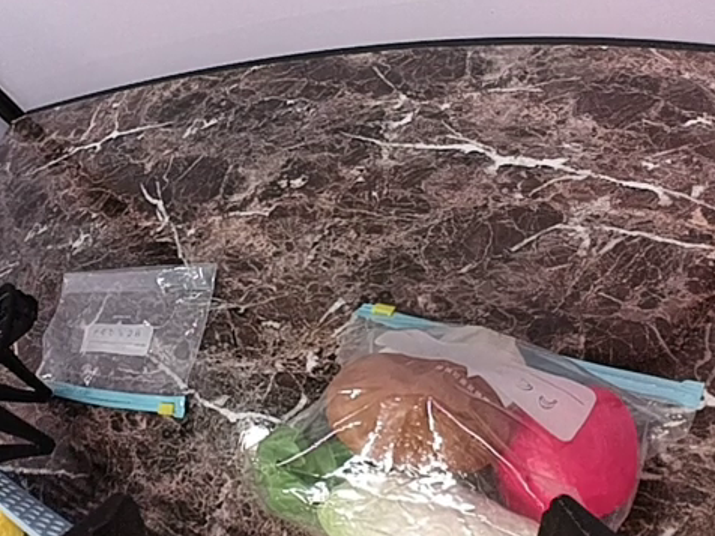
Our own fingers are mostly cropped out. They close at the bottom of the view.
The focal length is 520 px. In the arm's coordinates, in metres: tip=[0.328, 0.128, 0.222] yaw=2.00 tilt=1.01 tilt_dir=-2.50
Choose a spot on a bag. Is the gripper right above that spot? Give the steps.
Bag: at (430, 461)
Spot straight below the gripper: (439, 533)
Error right in the image ≈ -0.002 m
Error up in the image ≈ 0.033 m
Image right, in the arm's axes = (cos(yaw), sin(yaw)) = (cos(2.00), sin(2.00)) = (-0.416, 0.909)
Image up, in the arm's axes = (-sin(yaw), cos(yaw)) = (-0.909, -0.416)
Move = error right × image right + error up × image up = -0.002 × (-0.416, 0.909) + 0.033 × (-0.909, -0.416) = (-0.029, -0.016) m
Goal = tip + move = (0.328, 0.128) + (-0.029, -0.016) = (0.299, 0.112) m
Length of the move = √((-0.029)² + (-0.016)²) = 0.033 m
Lined up (within 0.02 m)? 0.033 ≥ 0.02, so no
